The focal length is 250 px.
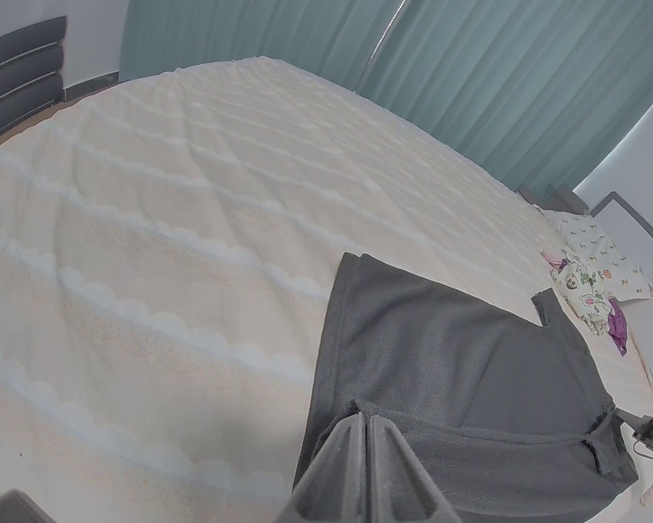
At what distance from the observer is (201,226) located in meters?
0.220

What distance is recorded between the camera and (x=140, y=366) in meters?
0.131

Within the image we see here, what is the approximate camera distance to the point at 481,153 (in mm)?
1403

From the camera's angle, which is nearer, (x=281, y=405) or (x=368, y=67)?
(x=281, y=405)

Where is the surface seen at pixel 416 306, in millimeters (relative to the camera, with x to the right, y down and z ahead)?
(92, 46, 247)

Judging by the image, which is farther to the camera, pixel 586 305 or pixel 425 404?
pixel 586 305

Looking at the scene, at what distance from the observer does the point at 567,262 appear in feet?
1.920

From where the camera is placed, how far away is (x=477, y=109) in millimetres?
1231

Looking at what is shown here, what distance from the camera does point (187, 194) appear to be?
24.2 centimetres

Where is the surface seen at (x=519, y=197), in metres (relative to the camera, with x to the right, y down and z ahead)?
(1.018, -0.379, 1.125)

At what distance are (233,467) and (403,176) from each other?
52.6cm

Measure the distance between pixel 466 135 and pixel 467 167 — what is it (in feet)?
2.088

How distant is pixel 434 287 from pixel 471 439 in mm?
167

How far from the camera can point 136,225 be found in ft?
0.646

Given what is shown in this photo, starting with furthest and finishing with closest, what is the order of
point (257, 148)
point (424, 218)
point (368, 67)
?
point (368, 67), point (424, 218), point (257, 148)

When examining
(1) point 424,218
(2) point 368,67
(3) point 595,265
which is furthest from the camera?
(2) point 368,67

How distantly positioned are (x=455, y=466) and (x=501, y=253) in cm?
46.7

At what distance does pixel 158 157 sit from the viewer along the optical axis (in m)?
0.267

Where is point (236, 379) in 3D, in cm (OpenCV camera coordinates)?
(-5.9, 7.3, 14.9)

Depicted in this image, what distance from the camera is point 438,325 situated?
24.0cm

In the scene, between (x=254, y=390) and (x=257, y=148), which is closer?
(x=254, y=390)

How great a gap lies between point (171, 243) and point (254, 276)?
0.076 metres

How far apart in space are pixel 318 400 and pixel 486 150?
5.892 ft
